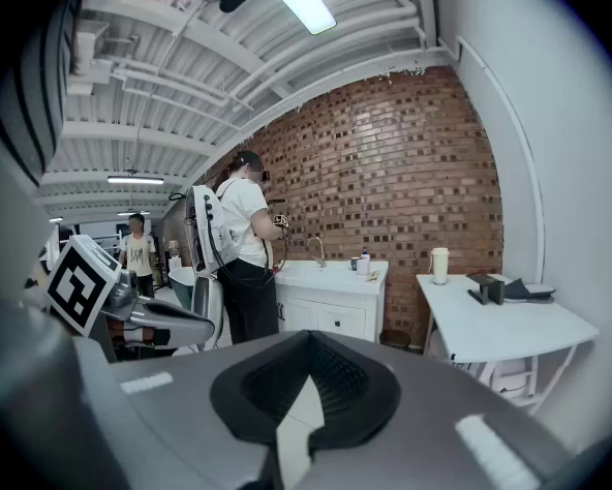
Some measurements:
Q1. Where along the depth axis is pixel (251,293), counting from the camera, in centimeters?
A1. 75.2

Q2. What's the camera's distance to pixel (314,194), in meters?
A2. 1.271

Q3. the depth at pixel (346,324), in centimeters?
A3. 75.9

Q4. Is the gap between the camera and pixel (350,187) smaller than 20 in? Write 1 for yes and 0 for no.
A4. 0

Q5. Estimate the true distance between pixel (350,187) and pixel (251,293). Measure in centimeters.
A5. 97.4

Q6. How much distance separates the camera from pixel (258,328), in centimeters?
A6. 77.4

